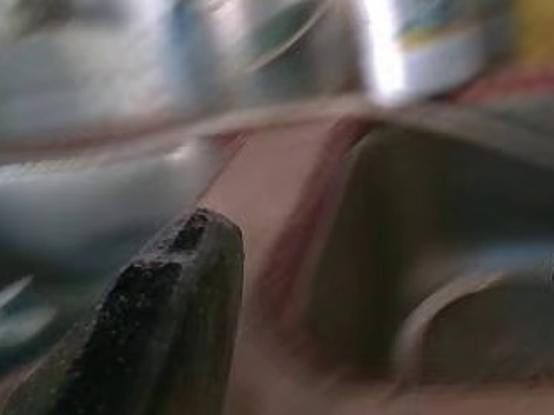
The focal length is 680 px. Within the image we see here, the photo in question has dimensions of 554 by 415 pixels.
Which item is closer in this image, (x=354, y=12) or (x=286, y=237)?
(x=286, y=237)

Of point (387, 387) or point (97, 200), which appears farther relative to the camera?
point (97, 200)

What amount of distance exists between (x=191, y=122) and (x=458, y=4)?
237 millimetres

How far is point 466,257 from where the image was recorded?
1.719 feet

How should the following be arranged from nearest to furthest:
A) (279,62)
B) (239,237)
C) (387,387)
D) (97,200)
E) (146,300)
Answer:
1. (146,300)
2. (239,237)
3. (387,387)
4. (279,62)
5. (97,200)

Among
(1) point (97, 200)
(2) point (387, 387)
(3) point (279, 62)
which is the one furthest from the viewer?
(1) point (97, 200)

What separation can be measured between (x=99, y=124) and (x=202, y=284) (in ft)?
2.016

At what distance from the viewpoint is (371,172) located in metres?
0.482

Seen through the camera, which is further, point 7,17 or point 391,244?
point 7,17

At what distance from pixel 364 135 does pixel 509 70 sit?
131 mm

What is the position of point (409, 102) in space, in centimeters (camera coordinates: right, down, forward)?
(9.9, -7.8, 49.1)

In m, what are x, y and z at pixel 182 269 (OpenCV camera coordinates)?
(-0.011, 0.007, 0.078)

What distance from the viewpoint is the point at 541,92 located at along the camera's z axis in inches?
18.64

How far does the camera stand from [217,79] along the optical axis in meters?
0.520

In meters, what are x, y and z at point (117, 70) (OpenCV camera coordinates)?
(-0.148, -0.129, 0.647)

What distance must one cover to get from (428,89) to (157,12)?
0.265 m

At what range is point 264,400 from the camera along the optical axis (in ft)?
0.757

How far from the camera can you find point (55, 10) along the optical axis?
2.044 feet

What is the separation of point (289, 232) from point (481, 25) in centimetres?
29.5

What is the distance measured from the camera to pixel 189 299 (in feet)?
0.241

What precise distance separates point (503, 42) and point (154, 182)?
314 mm

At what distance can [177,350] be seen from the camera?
0.224ft

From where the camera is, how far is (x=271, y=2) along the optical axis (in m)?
0.484
